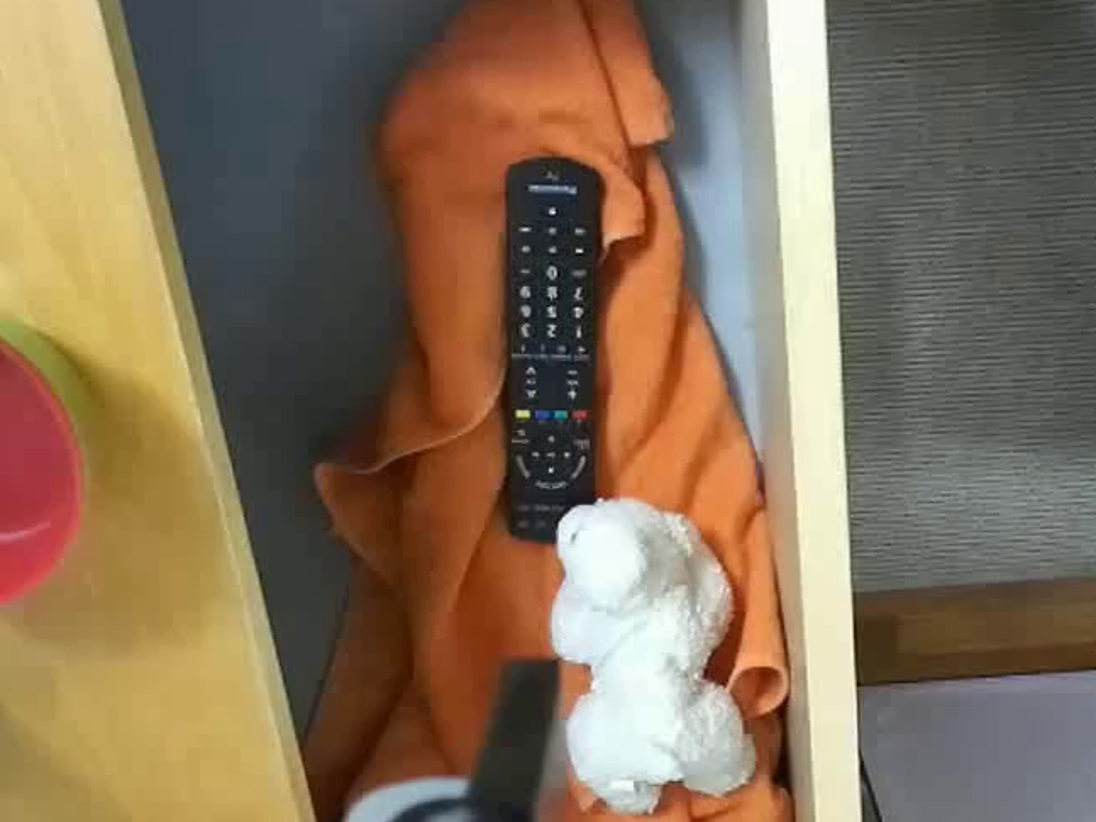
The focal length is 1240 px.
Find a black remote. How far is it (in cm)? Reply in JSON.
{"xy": [553, 187], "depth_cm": 66.1}
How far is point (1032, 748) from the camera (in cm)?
129.3
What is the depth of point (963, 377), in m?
1.30
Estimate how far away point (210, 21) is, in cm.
65.4
